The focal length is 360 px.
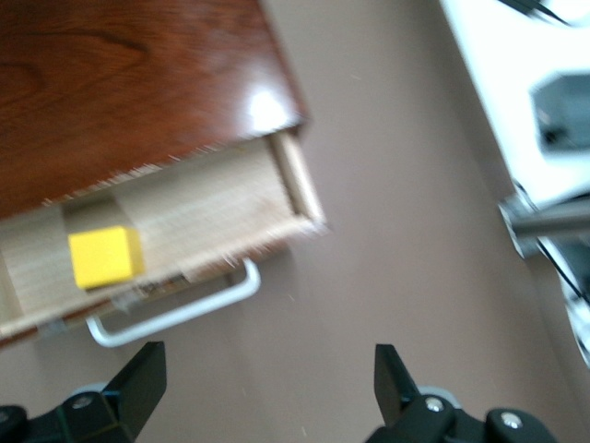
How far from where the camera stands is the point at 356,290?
0.539 metres

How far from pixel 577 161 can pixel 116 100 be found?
0.633 m

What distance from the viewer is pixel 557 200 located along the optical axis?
1.749 feet

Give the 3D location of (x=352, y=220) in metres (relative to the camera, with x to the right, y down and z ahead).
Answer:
(0.085, -0.004, 0.548)

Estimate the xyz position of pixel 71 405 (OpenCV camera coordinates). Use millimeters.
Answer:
(-65, 53, 102)

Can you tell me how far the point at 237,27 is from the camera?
1.078 ft

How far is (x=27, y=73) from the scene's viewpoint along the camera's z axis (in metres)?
0.300

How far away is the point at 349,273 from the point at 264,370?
18.7 cm

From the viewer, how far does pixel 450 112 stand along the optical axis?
59.0 centimetres

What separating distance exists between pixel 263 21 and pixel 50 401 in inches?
21.00

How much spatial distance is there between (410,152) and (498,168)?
0.156 metres

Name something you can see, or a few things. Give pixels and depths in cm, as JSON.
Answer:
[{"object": "handle", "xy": [185, 309], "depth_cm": 49.8}, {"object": "block", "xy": [106, 257], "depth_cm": 32.4}, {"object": "tray", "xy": [222, 208], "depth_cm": 39.8}]

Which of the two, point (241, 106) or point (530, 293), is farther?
point (530, 293)

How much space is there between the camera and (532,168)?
534mm

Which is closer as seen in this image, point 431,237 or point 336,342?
point 336,342

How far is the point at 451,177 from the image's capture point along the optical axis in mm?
578

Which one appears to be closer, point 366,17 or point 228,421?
point 228,421

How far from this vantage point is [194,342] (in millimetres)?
499
